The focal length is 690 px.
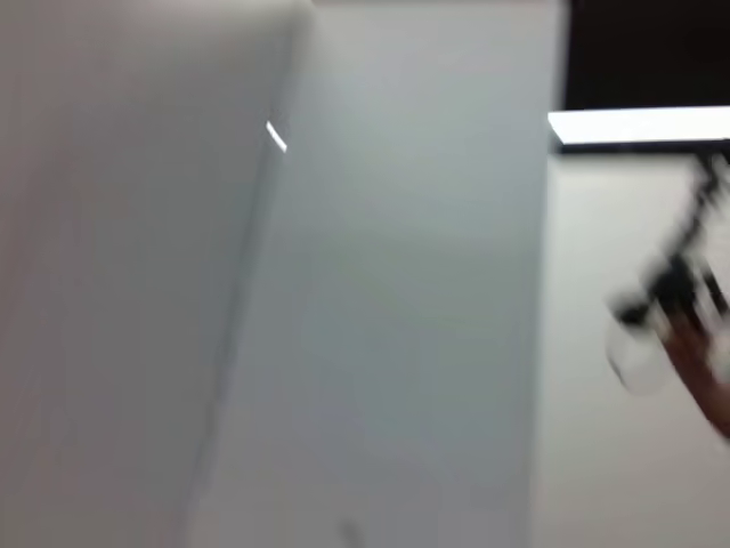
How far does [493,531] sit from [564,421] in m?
1.21

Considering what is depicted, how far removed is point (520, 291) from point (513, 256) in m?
0.05

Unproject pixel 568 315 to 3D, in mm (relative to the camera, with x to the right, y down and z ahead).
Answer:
(607, 111, 2004)

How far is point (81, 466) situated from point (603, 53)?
2.06 m

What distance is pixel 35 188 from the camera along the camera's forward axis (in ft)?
1.72

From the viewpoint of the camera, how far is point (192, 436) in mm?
810

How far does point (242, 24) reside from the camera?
0.85 metres

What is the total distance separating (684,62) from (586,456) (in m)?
1.21

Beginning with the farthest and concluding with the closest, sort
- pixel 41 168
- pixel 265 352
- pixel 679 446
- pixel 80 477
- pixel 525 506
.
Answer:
pixel 679 446 → pixel 265 352 → pixel 525 506 → pixel 80 477 → pixel 41 168

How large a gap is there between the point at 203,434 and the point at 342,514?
0.632 feet

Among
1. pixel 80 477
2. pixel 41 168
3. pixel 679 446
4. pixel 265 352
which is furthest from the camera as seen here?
pixel 679 446

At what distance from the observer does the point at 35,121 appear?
52.0 centimetres

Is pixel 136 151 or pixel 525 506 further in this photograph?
pixel 525 506

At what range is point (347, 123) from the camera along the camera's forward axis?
102.3cm

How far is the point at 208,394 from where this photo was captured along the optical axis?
83.6 centimetres

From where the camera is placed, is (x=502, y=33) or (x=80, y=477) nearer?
(x=80, y=477)

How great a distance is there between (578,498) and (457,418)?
1197 millimetres

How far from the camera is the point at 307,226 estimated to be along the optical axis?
0.98m

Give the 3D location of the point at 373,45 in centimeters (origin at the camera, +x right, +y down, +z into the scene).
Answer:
(2.5, -35.2, 106.0)

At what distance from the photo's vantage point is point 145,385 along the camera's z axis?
0.70 metres

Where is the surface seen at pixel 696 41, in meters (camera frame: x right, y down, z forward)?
(1.010, -0.702, 2.090)

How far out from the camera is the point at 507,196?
36.07 inches
